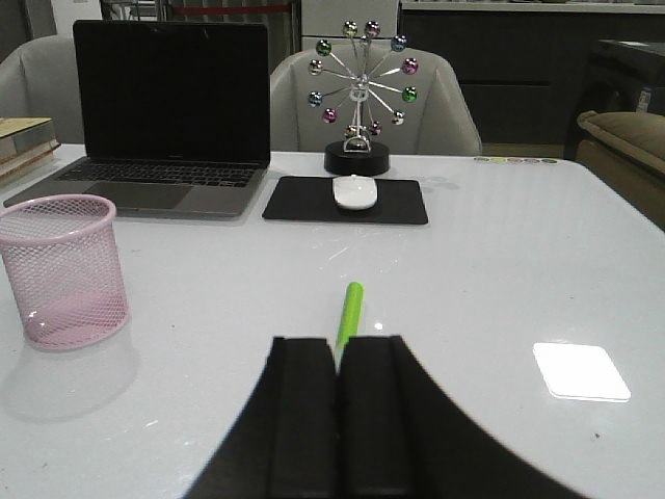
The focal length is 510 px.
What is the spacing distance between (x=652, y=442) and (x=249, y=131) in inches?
25.50

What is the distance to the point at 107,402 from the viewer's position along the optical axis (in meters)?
0.36

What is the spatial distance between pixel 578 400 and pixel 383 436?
332 mm

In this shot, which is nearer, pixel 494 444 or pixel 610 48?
pixel 494 444

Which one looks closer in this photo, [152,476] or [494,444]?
[494,444]

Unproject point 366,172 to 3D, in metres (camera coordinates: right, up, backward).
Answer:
(0.057, 0.100, -0.784)

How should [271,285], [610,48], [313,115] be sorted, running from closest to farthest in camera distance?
1. [271,285]
2. [313,115]
3. [610,48]

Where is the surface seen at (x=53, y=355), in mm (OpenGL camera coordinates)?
(-214, -91, -401)

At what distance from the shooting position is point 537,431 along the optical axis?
33.6 centimetres

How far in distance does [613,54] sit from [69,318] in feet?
6.86

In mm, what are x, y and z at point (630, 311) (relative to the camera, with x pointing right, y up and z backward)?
(270, -66, -463)

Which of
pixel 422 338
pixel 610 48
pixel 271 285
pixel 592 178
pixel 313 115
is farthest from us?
pixel 610 48

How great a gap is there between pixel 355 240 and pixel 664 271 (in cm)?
32.0

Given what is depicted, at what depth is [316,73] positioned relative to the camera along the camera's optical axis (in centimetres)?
78.7

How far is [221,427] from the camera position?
13.25 inches

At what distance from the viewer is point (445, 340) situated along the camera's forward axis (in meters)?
0.42

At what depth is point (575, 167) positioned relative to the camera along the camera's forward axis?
2.738ft

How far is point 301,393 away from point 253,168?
2.331 ft

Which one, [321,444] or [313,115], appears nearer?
[321,444]

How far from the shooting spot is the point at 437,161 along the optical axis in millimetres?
855

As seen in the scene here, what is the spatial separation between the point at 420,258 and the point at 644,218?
0.32 metres

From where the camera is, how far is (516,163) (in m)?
0.85

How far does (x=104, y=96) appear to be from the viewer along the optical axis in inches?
31.59
